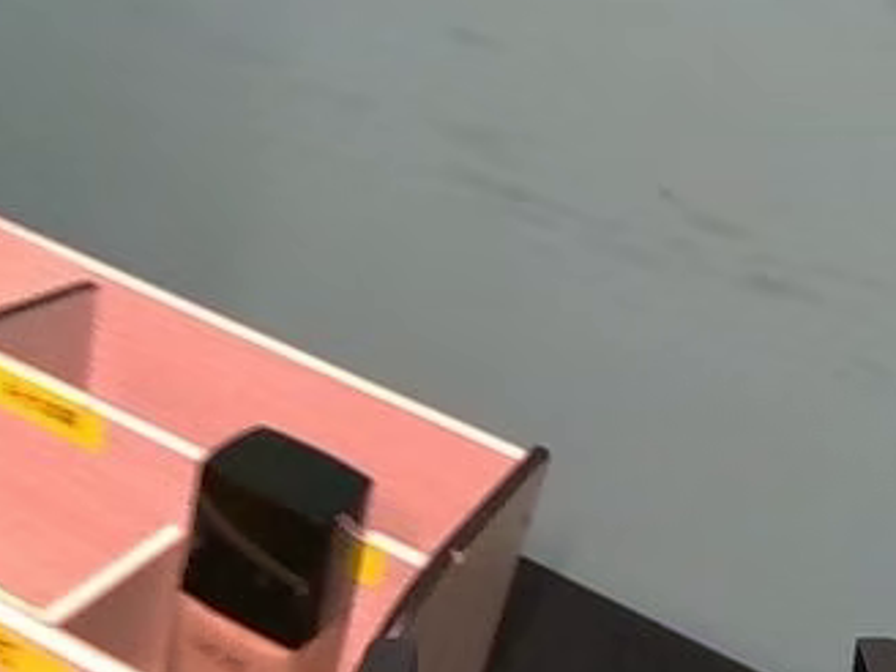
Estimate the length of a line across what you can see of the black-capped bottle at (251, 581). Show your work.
True size ~ 4.2 cm
Endpoints: (184, 569), (348, 599)
Size in pixels = sqrt((348 - 184)**2 + (599 - 569)**2) = 167 px
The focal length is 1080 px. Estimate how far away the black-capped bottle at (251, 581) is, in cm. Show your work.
Depth = focal length * true size / size in pixels = 1080 * 4.2 / 167 = 27.2 cm
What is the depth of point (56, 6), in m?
0.544
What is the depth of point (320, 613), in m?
0.273
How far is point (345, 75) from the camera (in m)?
0.494
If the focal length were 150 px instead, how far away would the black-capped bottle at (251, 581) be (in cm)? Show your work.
Depth = focal length * true size / size in pixels = 150 * 4.2 / 167 = 3.8 cm
